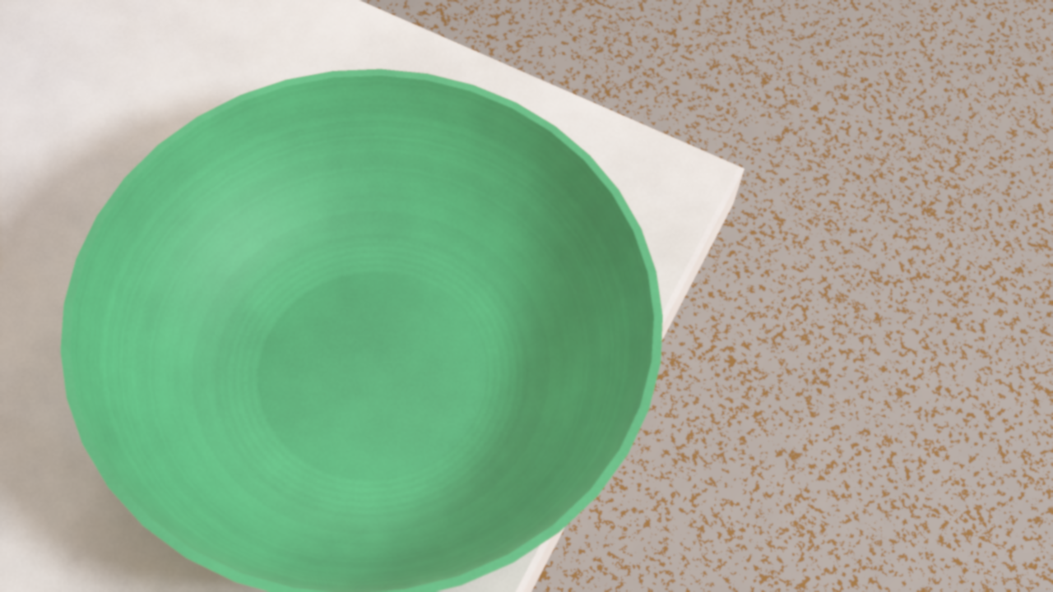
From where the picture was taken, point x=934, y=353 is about 150.6 cm away.
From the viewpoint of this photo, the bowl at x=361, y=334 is 51.8 cm away.
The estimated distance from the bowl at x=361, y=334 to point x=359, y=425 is 3.5 cm.
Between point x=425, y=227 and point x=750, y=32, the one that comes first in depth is point x=425, y=227.
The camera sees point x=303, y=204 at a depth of 53.0 cm.
